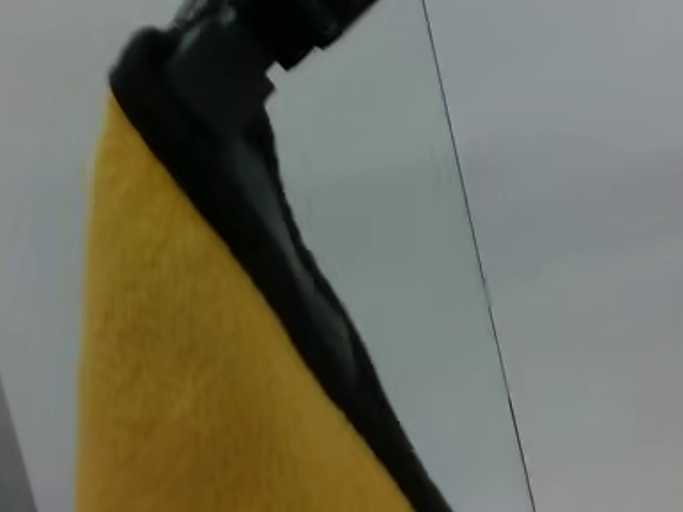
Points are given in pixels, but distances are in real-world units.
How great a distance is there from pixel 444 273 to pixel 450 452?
14.8cm

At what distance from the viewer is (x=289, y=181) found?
0.870 m

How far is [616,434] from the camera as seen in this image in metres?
0.880

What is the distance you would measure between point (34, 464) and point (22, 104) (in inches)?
11.63

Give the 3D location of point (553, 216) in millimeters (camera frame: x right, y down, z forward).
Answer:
(170, -31, 869)

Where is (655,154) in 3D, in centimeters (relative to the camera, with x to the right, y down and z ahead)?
(24.8, -8.0, 86.4)

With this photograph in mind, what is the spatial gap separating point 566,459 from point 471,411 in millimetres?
86

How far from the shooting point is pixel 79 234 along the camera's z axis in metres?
0.876

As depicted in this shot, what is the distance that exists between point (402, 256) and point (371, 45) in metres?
0.169

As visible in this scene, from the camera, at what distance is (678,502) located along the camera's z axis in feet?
2.893

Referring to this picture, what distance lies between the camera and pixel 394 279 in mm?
876

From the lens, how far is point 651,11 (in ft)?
2.808

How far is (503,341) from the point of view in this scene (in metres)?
0.878

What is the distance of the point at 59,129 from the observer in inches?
34.13

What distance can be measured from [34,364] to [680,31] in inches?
22.85

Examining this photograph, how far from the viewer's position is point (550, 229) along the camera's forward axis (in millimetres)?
870

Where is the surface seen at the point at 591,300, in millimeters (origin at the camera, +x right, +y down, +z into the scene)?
(201, 36, 873)

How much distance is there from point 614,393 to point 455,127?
25.0cm
